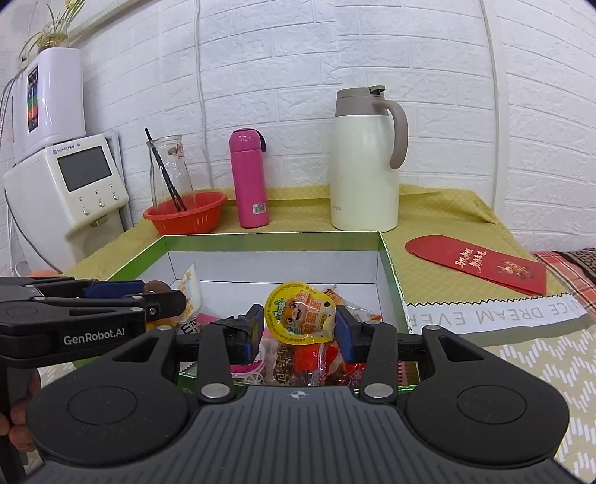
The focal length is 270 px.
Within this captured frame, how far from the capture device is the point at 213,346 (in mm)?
77

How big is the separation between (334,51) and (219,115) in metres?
0.291

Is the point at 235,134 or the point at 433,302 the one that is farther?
the point at 235,134

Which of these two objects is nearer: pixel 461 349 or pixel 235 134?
pixel 461 349

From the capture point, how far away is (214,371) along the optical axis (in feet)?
0.207

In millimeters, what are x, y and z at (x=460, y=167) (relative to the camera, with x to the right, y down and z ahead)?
(348, -161, 515)

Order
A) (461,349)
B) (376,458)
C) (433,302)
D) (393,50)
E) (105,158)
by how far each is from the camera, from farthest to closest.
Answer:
(105,158) → (393,50) → (433,302) → (461,349) → (376,458)

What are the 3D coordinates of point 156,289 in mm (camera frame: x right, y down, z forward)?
(-106, 35, 185)

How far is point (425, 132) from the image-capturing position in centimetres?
50.4

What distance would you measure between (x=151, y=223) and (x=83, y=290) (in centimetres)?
54.1

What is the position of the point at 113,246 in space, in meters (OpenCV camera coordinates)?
(-0.413, 0.010, 0.519)

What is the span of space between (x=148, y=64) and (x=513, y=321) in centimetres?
88.1

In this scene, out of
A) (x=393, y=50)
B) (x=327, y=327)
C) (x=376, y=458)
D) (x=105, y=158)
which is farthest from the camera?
(x=105, y=158)

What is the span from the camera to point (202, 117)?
57.5cm

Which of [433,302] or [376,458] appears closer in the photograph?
[376,458]

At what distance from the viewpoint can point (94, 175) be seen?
56.2 cm

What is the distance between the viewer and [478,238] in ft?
1.373

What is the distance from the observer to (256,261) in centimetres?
33.3

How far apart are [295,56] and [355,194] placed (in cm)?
32.7

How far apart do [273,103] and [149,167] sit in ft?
1.237

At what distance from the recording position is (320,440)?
0.043 metres

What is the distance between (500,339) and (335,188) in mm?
372

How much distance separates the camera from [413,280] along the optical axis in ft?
1.073
